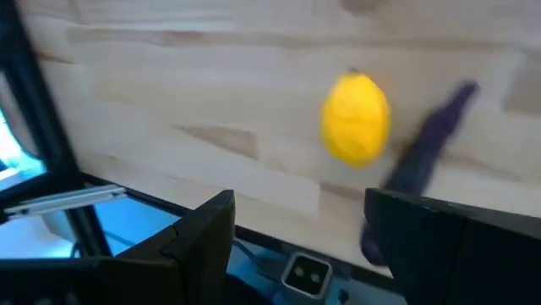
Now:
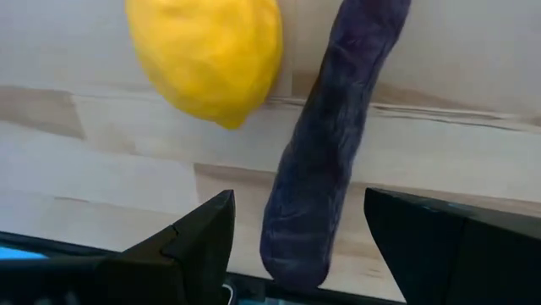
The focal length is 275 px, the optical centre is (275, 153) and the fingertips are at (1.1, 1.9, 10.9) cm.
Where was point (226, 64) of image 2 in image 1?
[367, 143]
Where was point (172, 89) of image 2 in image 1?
[336, 148]
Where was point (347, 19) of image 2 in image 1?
[427, 125]
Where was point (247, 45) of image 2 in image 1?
[378, 136]
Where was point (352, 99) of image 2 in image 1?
[425, 160]
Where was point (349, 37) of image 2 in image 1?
[428, 134]
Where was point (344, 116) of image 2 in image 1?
[421, 169]
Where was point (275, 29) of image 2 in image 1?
[389, 127]
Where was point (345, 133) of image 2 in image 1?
[420, 178]
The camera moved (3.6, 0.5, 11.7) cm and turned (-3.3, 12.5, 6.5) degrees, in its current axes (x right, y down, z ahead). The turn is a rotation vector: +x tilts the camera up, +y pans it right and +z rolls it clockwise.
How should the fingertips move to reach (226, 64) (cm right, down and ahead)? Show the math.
Match in image 1: (367, 143)
Lens distortion: small
With the camera's turn undone = (367, 143) rotated by (3.3, -12.5, -6.5) degrees = (302, 121)
Disparity in x = 302 - 226 = 76 px
Pixels from centre = 302 - 275 = 27 px
Depth = (focal length * move right - pixels from centre * move ahead) / disparity = (275 * 3.6 - 27 * 11.7) / 76 = (990 - 315.9) / 76 = 674.1 / 76 = 8.9 cm
Right of the camera = (x - centre x) * depth / focal length = (226 - 275) * 8.9 / 275 = -1.6 cm
Down from the camera = (y - centre y) * depth / focal length = (64 - 153) * 8.9 / 275 = -2.9 cm
From the fingertips = (right, down, depth) - fingertips = (-1.6, -2.9, 8.9) - (1.1, 1.9, 10.9) = (-2.7, -4.8, -2.0) cm
Would the fingertips close on that exact spot? no
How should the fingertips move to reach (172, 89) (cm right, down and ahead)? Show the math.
Match in image 1: (336, 148)
Lens distortion: small
With the camera's turn undone = (336, 148) rotated by (3.3, -12.5, -6.5) degrees = (273, 129)
Disparity in x = 273 - 172 = 101 px
Pixels from centre = 273 - 275 = -2 px
Depth = (focal length * move right - pixels from centre * move ahead) / disparity = (275 * 3.6 - (-2) * 11.7) / 101 = (990 - (-23.4)) / 101 = 1013.4 / 101 = 10.0 cm
Right of the camera = (x - centre x) * depth / focal length = (172 - 275) * 10.0 / 275 = -3.7 cm
Down from the camera = (y - centre y) * depth / focal length = (89 - 153) * 10.0 / 275 = -2.3 cm
From the fingertips = (right, down, depth) - fingertips = (-3.7, -2.3, 10.0) - (1.1, 1.9, 10.9) = (-4.8, -4.2, -0.9) cm
Would the fingertips close on that exact spot? no
